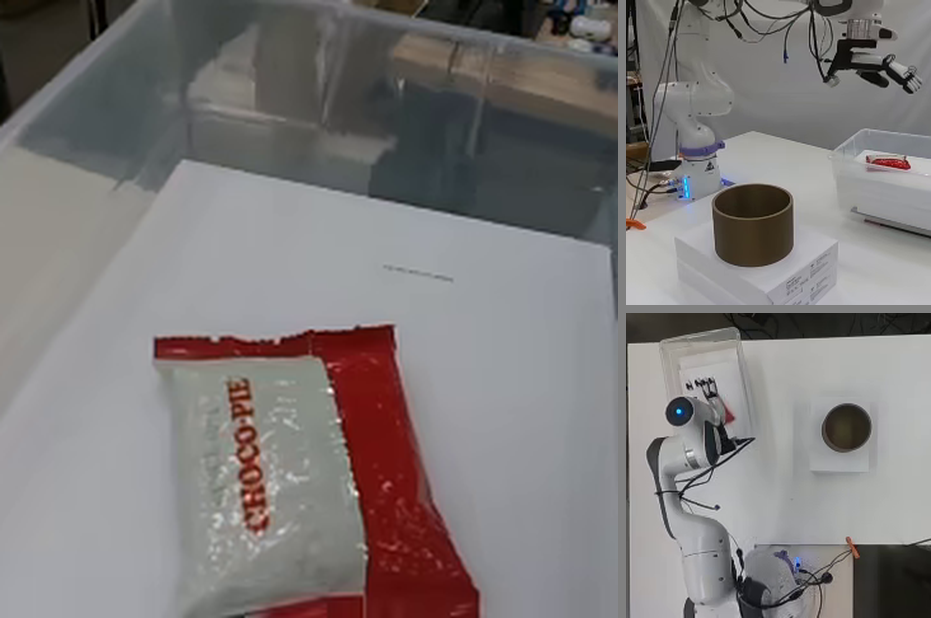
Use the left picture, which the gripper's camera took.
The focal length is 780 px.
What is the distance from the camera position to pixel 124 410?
0.29 m

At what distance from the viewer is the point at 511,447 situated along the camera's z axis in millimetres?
284

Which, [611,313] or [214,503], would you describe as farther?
[611,313]

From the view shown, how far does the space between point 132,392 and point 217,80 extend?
0.21 meters

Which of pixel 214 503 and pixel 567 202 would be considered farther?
pixel 567 202

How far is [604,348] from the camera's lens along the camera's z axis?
32.1cm

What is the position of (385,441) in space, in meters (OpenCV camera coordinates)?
(0.025, 0.044, 0.258)

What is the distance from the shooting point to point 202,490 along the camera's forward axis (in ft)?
0.79

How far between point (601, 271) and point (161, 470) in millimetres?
217

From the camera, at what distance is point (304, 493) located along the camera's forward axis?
0.24 metres

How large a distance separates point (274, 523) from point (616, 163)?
277 millimetres

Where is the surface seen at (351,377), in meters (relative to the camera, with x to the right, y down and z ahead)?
(0.015, 0.024, 0.275)

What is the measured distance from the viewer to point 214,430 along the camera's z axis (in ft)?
0.83

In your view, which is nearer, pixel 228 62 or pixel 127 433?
pixel 127 433

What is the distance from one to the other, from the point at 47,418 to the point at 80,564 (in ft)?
0.20

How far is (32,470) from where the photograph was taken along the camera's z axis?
0.27 metres

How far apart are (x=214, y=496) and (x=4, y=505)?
0.243 ft

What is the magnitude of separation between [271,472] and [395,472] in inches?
1.59

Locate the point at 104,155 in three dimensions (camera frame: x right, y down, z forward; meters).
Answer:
(-0.093, -0.070, 0.361)

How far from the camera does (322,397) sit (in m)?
0.27

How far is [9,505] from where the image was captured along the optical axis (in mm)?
258
